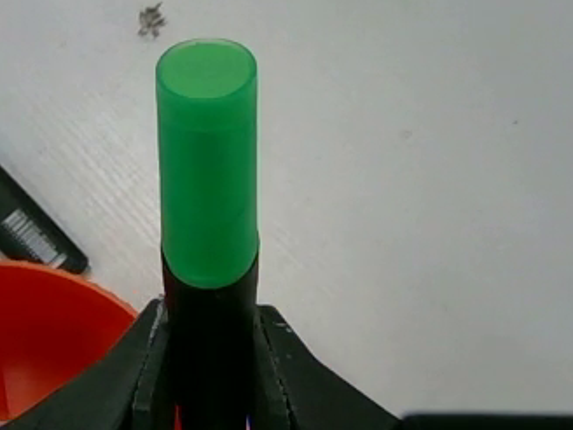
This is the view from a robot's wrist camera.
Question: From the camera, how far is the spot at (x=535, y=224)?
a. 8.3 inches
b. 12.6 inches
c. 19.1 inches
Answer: b. 12.6 inches

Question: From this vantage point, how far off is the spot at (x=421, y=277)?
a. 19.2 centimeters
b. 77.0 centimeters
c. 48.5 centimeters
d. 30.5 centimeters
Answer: d. 30.5 centimeters

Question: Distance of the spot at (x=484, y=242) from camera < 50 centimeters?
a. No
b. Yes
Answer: b. Yes

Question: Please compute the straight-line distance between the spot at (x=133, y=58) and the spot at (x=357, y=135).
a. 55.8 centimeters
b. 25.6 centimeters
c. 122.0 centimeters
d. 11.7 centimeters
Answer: d. 11.7 centimeters

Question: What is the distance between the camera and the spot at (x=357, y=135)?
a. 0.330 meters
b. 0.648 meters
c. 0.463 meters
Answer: a. 0.330 meters

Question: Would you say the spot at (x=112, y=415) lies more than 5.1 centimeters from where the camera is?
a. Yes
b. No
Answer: a. Yes

